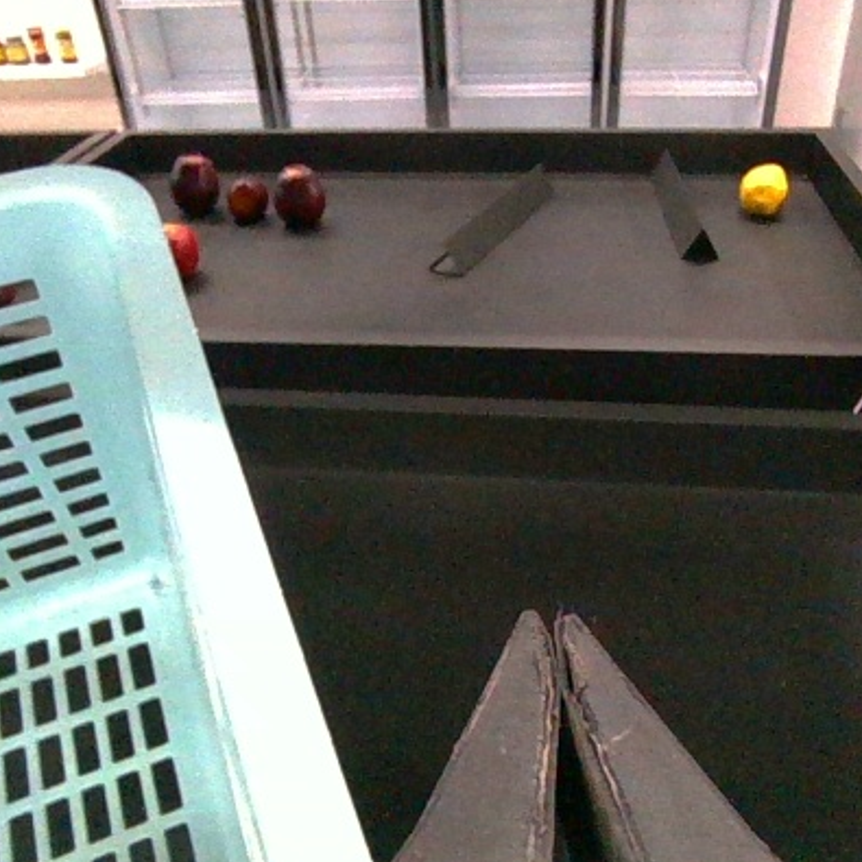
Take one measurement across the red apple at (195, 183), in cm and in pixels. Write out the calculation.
Physical size ≈ 9.5 cm
Opposite edges: (195, 153), (195, 217)
Size in pixels = 217 − 153 = 64 px
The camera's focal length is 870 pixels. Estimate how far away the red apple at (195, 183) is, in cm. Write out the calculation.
Depth = focal length × physical size / size in pixels = 870 × 9.5 / 64 = 129.1 cm
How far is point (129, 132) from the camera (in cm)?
149.7
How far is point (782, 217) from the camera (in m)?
1.304
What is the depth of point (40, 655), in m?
0.368
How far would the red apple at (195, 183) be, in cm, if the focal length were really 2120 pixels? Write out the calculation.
Depth = focal length × physical size / size in pixels = 2120 × 9.5 / 64 = 314.7 cm
